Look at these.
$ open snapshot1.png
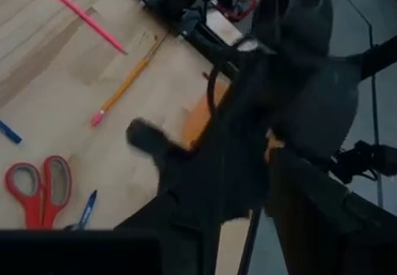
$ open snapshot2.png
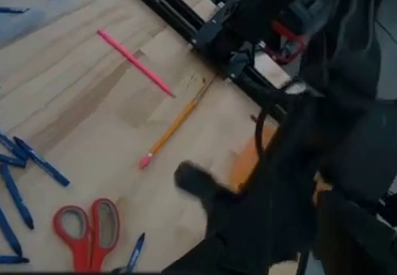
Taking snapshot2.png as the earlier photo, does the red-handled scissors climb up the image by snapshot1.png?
yes

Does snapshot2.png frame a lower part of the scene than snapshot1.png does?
no

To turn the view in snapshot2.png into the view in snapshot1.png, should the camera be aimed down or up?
down

